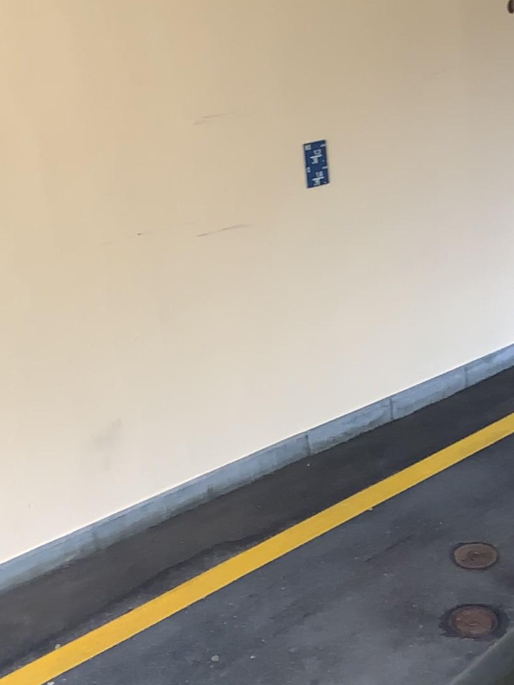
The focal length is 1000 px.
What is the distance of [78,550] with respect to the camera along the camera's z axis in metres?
4.74

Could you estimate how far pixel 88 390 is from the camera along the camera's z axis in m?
4.62

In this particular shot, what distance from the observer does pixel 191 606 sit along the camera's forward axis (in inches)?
168

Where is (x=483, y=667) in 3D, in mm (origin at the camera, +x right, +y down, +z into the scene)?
(203, 292, 888)

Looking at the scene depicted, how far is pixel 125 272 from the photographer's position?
15.1ft

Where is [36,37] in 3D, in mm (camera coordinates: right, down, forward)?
(-897, -1242, 4101)

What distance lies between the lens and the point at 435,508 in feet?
15.7

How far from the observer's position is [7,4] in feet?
13.1

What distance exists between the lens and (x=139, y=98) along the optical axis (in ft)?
14.5

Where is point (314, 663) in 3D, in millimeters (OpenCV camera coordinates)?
(218, 1221, 3813)

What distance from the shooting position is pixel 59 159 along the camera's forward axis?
4.29m

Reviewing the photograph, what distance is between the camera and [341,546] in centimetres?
460
